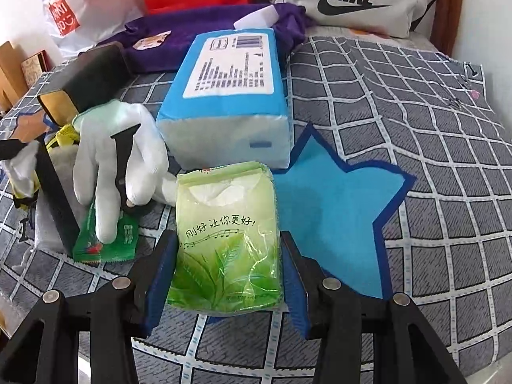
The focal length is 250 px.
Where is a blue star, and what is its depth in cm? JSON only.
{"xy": [335, 207], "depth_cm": 15.2}
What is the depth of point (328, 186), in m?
0.164
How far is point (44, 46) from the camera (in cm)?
63.8
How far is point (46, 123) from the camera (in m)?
0.299
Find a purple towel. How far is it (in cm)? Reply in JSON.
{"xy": [185, 26], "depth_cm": 42.4}
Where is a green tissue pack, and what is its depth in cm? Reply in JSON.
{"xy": [229, 264], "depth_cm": 10.4}
